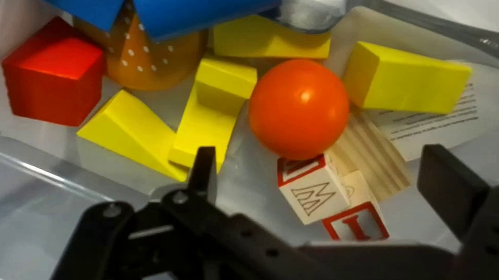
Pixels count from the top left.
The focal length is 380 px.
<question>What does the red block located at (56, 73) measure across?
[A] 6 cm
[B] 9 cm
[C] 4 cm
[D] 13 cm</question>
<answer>[C]</answer>
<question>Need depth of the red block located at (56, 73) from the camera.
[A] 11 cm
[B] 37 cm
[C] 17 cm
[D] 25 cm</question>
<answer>[C]</answer>
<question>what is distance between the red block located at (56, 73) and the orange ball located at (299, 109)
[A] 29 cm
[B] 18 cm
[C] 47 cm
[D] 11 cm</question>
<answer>[D]</answer>
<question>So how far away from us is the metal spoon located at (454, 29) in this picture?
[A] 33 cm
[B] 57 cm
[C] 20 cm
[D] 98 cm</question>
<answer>[C]</answer>
